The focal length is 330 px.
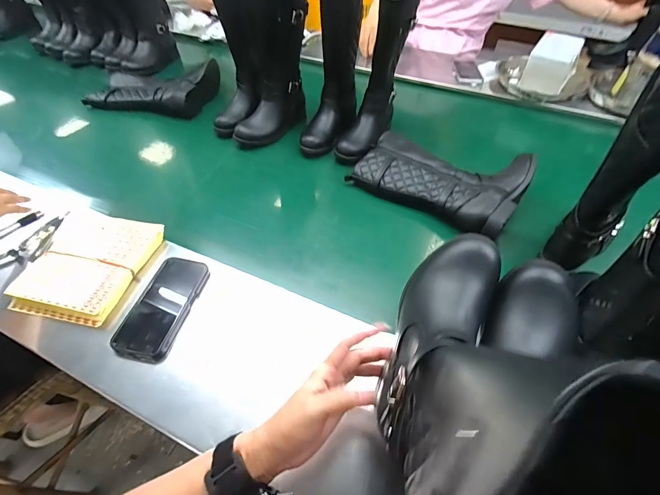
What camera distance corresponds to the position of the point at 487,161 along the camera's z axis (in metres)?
1.497

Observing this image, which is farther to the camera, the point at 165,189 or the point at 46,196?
the point at 165,189

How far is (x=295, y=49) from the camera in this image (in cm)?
77.2

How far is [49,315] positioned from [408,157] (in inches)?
27.53

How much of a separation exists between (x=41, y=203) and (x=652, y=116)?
98.7 cm

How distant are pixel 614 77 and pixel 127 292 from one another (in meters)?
1.335

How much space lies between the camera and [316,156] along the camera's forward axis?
2.693 feet

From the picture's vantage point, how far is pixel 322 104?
0.812 m

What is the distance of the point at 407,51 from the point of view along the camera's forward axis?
4.558ft

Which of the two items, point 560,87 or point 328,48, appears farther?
point 560,87

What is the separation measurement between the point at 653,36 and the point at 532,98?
288 millimetres

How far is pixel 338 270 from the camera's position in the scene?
1.984 feet

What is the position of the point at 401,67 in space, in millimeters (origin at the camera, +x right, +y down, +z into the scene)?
(310, -778, 1433)

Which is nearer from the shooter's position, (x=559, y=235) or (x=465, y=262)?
(x=465, y=262)

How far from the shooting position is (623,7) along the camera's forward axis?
1152 millimetres

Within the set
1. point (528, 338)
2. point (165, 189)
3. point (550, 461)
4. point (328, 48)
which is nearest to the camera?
point (550, 461)

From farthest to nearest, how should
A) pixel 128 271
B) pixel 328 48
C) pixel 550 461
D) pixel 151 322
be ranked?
pixel 328 48 > pixel 128 271 > pixel 151 322 > pixel 550 461

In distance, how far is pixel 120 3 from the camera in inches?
43.50

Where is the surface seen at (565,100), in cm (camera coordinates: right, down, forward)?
(68.1, -42.5, 96.0)

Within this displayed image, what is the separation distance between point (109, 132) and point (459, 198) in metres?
1.269

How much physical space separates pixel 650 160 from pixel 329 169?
1.906ft

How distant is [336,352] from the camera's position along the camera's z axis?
0.336 meters

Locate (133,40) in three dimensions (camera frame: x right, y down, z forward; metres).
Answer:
(-0.697, -0.736, 1.182)
